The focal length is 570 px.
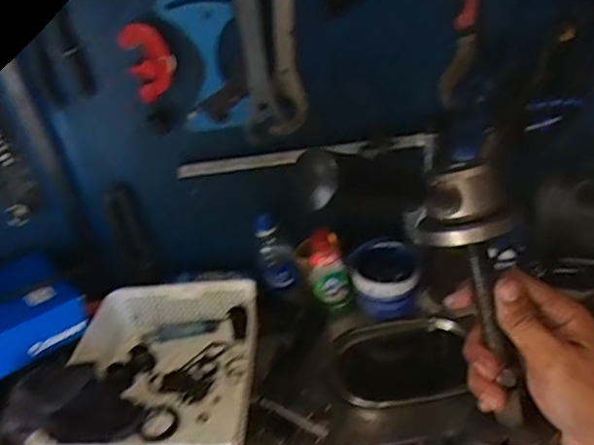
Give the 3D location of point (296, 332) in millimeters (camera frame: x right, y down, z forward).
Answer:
(-2, 182, 930)

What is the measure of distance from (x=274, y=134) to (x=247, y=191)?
10.0cm

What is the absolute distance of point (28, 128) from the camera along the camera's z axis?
812 mm

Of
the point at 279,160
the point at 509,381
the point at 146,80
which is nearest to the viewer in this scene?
the point at 509,381

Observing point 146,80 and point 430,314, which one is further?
point 430,314

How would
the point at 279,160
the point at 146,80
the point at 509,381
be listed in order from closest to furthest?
the point at 509,381
the point at 146,80
the point at 279,160

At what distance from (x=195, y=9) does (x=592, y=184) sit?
62.4 cm

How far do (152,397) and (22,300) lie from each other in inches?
9.01

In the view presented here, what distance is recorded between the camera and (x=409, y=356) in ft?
3.084

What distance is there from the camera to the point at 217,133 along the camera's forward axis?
835 mm

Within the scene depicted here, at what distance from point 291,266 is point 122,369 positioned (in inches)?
11.81

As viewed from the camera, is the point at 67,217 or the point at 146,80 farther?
the point at 67,217

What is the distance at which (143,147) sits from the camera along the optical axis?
835 mm

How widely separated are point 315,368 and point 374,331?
5.45 inches

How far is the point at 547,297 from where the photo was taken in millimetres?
377

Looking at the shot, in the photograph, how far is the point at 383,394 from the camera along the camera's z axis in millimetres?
963

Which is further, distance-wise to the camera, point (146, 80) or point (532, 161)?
point (532, 161)

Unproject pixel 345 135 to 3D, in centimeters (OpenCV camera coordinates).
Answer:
(8.8, -15.8, 103.5)

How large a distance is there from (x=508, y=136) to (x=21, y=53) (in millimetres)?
692

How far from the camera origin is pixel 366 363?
3.144 ft

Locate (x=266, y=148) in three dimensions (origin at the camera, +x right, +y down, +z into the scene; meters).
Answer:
(-0.045, -0.111, 0.845)

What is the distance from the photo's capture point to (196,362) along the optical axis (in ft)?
2.808

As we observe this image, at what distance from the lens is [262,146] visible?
0.844m
